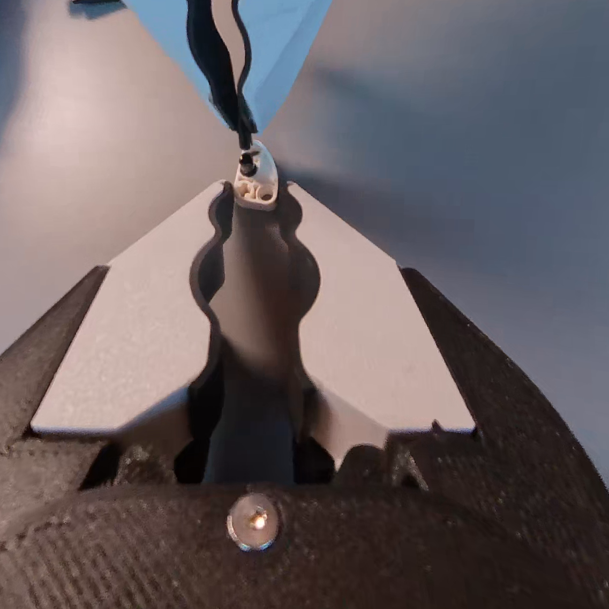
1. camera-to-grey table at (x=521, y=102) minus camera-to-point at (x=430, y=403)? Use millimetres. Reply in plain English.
Seen from the camera, the grey table at (x=521, y=102) lies further off than the point at (x=430, y=403) by about 82 mm.
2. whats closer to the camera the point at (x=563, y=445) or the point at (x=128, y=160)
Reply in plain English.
From the camera's viewpoint, the closer of the point at (x=563, y=445) and the point at (x=128, y=160) is the point at (x=563, y=445).
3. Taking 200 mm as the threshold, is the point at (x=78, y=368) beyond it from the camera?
Nope
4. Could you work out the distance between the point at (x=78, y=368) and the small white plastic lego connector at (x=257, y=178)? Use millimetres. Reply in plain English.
The estimated distance from the small white plastic lego connector at (x=257, y=178) to the point at (x=78, y=368) is 94 mm.
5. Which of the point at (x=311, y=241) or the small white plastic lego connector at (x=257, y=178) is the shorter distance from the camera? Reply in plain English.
Comparing the point at (x=311, y=241) with the small white plastic lego connector at (x=257, y=178), the nearer to the camera is the point at (x=311, y=241).
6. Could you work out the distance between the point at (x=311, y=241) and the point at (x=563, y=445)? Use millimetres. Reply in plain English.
The vector from the point at (x=311, y=241) to the point at (x=563, y=445) has a length of 59 mm.
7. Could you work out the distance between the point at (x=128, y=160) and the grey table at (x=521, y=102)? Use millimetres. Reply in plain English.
As the crow flies, the point at (x=128, y=160) to the grey table at (x=521, y=102) is 149 mm.
